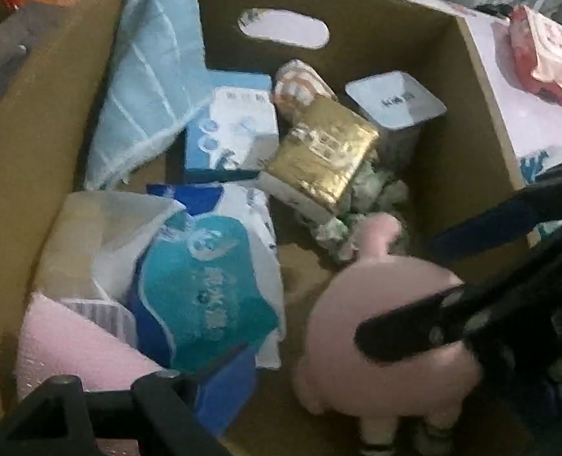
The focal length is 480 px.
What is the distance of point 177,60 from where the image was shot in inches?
12.65

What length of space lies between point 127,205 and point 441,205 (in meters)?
0.21

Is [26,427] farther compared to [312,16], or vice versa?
[312,16]

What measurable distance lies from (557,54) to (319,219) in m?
0.44

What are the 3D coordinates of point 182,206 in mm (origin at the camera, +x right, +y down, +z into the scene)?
(-52, -11, 250)

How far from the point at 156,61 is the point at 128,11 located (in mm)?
58

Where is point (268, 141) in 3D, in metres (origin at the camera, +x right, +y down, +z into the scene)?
(-0.010, -0.063, 0.353)

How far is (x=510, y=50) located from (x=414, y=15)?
0.32 m

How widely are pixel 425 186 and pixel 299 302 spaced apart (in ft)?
0.44

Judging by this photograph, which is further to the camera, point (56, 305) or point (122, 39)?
point (122, 39)

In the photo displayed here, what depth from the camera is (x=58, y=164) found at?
0.29 meters

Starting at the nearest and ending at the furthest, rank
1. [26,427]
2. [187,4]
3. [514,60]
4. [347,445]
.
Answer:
[26,427]
[347,445]
[187,4]
[514,60]

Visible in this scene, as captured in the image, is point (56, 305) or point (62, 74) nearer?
point (56, 305)

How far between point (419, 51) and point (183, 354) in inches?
12.28

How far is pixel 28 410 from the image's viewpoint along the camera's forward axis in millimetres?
86

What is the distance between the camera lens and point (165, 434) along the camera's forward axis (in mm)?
78

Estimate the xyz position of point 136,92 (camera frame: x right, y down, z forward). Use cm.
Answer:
(-9.8, -8.8, 30.3)

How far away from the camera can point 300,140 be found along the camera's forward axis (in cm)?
30.5

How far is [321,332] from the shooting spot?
9.50 inches

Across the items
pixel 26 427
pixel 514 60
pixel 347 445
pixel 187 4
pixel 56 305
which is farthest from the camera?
pixel 514 60

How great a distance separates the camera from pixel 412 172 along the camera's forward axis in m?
0.38

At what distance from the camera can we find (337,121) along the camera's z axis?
31.6cm

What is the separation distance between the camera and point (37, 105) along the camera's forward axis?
241 millimetres
